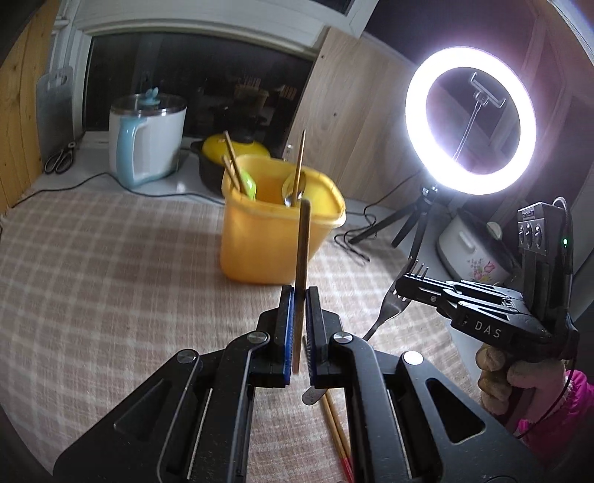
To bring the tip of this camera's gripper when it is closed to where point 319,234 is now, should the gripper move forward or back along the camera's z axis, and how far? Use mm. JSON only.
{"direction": "forward", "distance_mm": 129}

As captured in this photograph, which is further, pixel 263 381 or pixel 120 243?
pixel 120 243

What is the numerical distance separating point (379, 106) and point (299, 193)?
0.370 metres

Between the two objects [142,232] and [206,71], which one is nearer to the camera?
[142,232]

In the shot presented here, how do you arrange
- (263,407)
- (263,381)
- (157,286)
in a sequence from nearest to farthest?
1. (263,381)
2. (263,407)
3. (157,286)

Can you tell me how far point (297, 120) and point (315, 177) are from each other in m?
0.232

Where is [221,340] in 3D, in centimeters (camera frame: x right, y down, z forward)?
(-8.9, 12.1, 23.5)

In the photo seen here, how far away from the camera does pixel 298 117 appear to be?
464 millimetres

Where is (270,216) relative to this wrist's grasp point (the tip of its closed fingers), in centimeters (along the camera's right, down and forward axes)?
(-2.6, -5.3, 8.8)

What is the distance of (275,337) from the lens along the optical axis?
79 mm

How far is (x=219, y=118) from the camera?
0.518 m

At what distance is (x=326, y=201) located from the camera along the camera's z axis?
0.304 meters

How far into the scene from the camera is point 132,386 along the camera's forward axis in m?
0.148

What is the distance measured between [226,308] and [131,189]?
0.974 feet

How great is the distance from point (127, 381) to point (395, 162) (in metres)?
0.738

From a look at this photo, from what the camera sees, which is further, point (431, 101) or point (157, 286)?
point (431, 101)

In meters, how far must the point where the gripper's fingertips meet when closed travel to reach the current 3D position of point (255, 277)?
0.183

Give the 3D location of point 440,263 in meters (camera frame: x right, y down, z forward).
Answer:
(0.414, 0.081, 0.571)

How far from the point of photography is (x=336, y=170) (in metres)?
0.571

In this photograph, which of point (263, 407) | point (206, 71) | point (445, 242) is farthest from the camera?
point (445, 242)

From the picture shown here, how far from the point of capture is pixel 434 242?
66.5 cm

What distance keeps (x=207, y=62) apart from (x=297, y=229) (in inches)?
19.21

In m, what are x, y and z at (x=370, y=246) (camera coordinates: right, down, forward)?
(0.160, 0.024, 0.492)

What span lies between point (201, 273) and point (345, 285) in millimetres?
230

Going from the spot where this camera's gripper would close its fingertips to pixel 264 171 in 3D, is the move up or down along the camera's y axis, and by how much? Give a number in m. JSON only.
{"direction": "up", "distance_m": 0.122}

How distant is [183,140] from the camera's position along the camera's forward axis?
0.513 m

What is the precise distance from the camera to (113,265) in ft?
0.767
